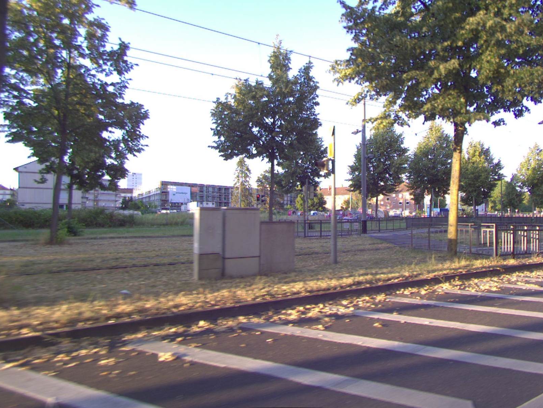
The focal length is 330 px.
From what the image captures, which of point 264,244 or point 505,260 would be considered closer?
point 264,244

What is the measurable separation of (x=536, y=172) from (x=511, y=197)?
23.5 metres

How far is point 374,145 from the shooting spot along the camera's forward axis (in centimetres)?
3722

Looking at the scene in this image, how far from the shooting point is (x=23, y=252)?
10.5 metres

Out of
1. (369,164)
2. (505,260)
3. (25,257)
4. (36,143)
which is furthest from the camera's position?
(369,164)

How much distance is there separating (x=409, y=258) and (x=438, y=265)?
4.11 feet

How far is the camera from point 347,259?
870 centimetres

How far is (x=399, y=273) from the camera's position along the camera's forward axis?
6.51 metres

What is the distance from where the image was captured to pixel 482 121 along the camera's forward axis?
6109 millimetres

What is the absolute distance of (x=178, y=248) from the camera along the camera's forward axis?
1138 centimetres

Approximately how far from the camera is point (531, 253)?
9.49m

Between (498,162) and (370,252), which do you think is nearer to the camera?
(370,252)

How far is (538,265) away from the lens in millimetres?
8292

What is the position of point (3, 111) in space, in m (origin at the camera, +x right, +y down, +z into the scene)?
(-10.29, -3.44, 13.47)

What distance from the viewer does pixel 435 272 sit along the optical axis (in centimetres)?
666

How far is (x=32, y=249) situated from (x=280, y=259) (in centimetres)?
924

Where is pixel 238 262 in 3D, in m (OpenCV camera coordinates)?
(-0.66, 1.16, 6.86)

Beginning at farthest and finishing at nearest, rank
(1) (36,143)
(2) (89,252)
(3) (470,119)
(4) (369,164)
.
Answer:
(4) (369,164) → (1) (36,143) → (2) (89,252) → (3) (470,119)

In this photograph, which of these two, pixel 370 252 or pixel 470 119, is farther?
pixel 370 252

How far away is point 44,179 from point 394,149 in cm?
3315

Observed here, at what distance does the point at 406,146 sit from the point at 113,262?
34460 millimetres

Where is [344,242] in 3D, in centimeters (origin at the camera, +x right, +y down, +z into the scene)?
(300, 151, 1345)

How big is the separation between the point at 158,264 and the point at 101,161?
69.1 ft
